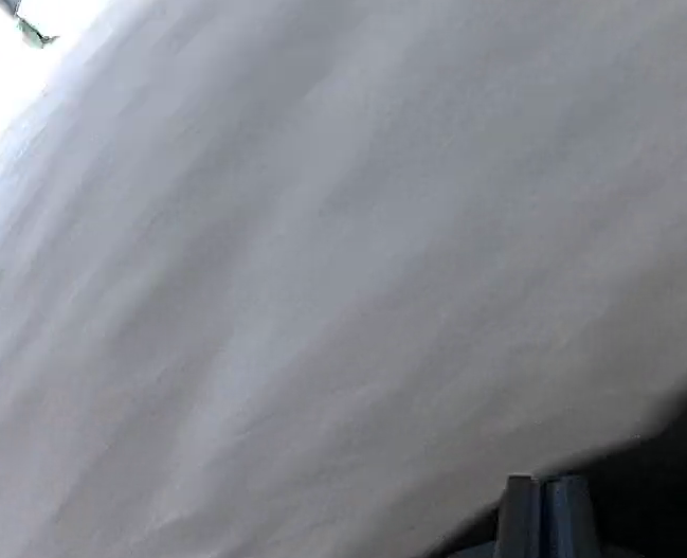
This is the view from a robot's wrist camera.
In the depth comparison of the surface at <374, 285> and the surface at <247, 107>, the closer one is the surface at <374, 285>.
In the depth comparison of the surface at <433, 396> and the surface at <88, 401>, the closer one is the surface at <433, 396>.
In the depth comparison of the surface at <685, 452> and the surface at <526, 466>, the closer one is the surface at <685, 452>.
